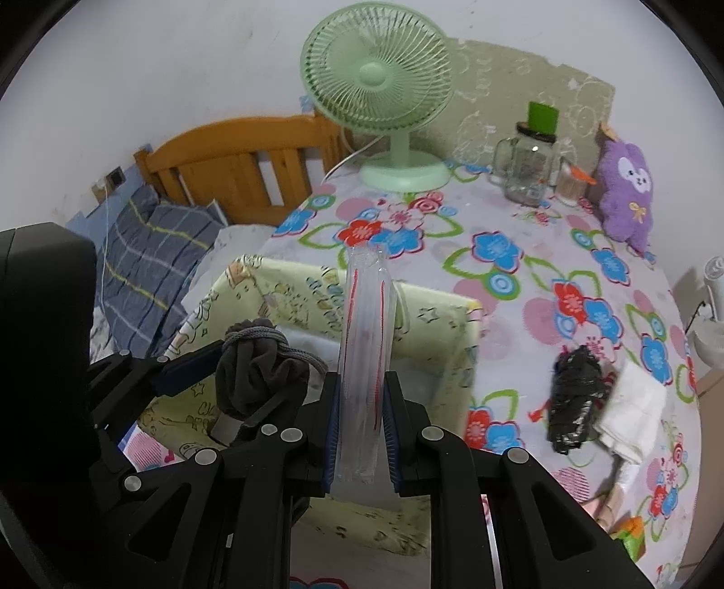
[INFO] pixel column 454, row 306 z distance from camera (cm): 16.9
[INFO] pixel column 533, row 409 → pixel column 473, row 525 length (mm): 217
